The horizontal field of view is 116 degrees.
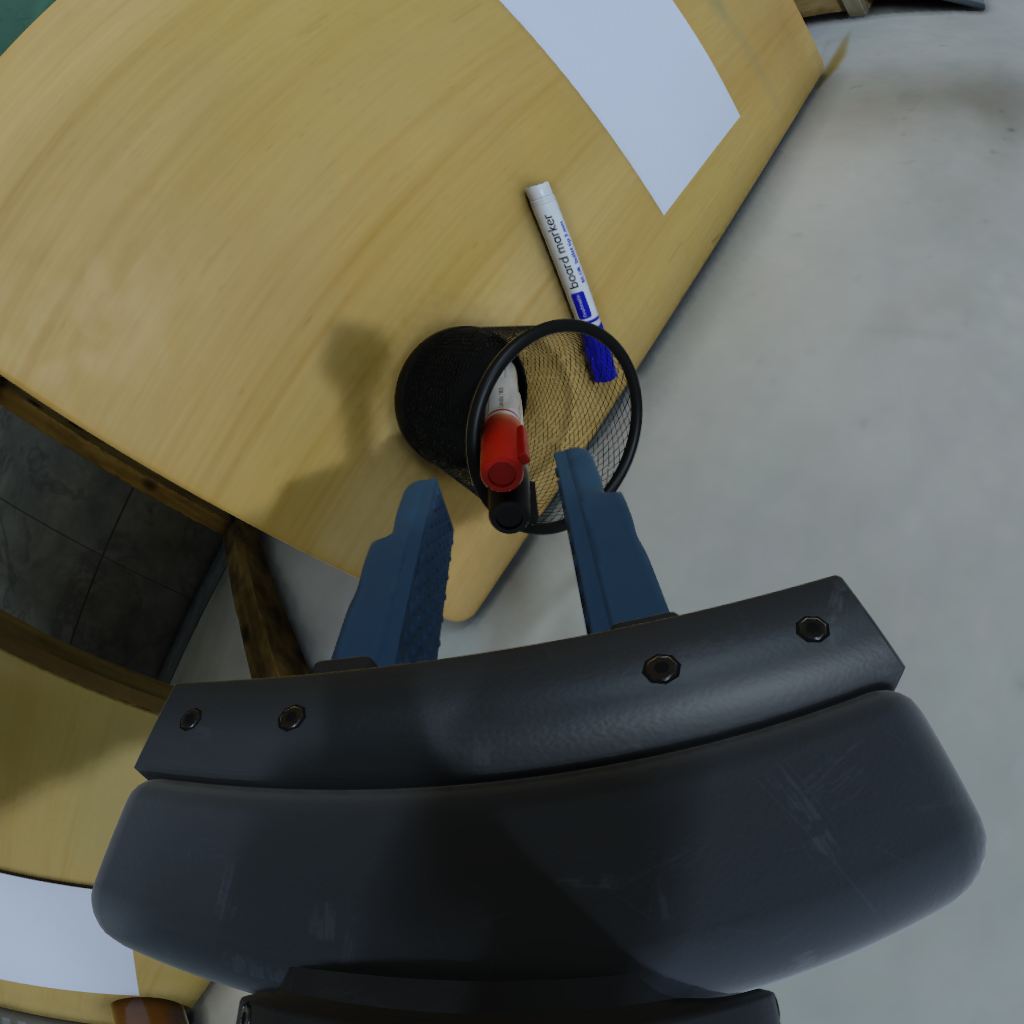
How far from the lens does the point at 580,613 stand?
304mm

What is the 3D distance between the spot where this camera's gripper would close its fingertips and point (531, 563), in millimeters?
202

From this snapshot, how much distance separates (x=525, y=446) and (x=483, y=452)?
1.5 cm

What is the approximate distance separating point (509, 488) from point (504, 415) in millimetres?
39

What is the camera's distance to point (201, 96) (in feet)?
0.483

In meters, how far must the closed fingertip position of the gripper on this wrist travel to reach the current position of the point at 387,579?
0.055

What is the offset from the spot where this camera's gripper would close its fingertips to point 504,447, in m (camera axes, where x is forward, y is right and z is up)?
(0.017, 0.001, 0.016)

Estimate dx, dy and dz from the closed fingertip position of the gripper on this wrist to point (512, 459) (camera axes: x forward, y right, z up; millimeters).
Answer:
(13, 3, 11)

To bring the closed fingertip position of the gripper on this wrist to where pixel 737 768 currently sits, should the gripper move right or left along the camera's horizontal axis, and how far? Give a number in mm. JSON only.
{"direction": "right", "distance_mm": 26}

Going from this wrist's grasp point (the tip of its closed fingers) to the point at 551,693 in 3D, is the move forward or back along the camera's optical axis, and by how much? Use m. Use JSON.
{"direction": "back", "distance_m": 0.094}

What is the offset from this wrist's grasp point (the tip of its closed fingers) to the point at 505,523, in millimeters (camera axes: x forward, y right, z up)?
(27, 1, -10)

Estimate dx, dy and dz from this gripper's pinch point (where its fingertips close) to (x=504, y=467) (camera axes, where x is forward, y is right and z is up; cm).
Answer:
(1.6, 0.1, 0.9)

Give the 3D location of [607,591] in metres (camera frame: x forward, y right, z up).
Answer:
(0.089, 0.017, -0.014)

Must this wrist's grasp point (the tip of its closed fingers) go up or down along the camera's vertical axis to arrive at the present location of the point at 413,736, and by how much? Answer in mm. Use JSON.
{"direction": "down", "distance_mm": 33}

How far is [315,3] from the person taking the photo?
0.493 feet

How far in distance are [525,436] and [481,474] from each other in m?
0.025

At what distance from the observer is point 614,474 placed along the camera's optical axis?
243 millimetres

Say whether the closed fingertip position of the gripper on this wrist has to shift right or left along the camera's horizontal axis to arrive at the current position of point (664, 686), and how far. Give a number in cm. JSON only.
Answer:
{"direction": "right", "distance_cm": 2.1}

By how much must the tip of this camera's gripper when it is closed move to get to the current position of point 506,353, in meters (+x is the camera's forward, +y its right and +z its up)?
(0.030, 0.001, 0.054)

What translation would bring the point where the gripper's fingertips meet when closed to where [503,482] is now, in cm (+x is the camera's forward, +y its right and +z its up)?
(1.9, 0.0, 0.4)
